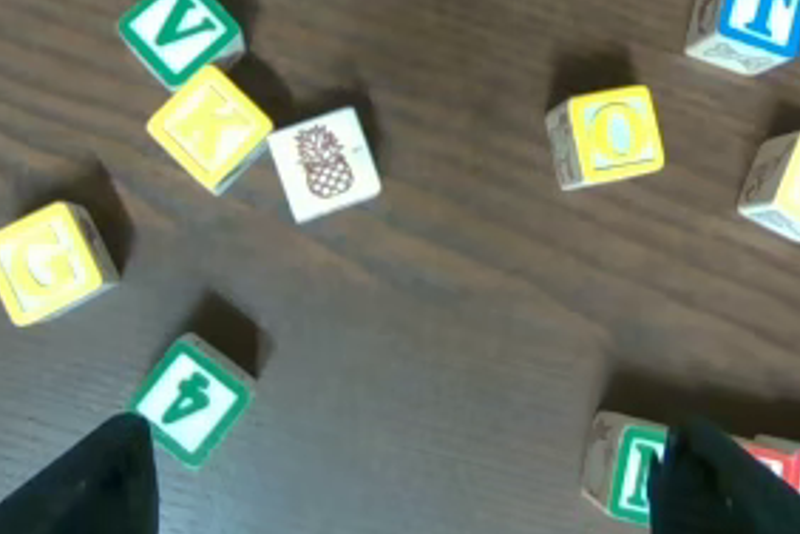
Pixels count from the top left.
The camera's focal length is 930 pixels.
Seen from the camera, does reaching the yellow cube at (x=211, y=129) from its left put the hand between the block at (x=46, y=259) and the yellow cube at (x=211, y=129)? yes
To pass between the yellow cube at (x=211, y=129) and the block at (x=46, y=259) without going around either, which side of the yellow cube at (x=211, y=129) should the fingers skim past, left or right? left
